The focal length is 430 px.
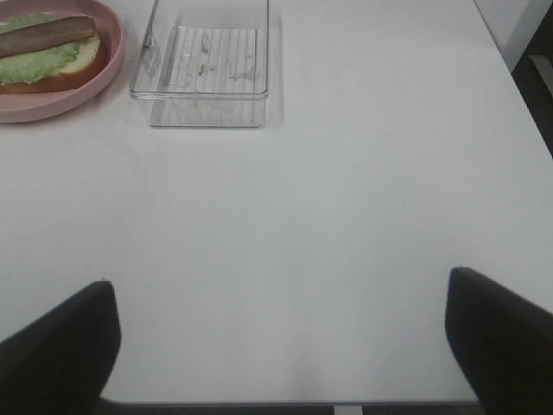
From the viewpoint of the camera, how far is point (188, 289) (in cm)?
34.7

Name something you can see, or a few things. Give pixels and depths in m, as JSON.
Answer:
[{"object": "tray", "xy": [207, 73], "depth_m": 0.496}]

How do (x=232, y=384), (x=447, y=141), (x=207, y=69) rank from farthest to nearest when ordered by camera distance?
(x=207, y=69), (x=447, y=141), (x=232, y=384)

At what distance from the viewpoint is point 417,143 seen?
439mm

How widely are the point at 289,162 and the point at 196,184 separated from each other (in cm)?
9.2

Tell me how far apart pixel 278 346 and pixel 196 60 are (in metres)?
0.341

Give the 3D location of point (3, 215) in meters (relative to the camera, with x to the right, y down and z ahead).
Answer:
(-0.241, 0.021, 0.384)

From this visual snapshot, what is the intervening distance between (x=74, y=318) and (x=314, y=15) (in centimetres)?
53.9

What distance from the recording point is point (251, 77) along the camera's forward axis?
493 millimetres

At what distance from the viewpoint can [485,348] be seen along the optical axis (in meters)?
0.102

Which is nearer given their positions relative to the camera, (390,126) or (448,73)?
(390,126)

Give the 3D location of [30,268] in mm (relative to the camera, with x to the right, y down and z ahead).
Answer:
(-201, 62, 356)

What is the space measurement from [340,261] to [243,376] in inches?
4.68

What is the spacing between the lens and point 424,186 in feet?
1.339

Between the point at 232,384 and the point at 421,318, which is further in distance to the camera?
the point at 421,318

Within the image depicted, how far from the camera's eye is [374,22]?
0.555 metres

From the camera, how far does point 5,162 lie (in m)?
0.418

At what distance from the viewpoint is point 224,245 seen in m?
0.370
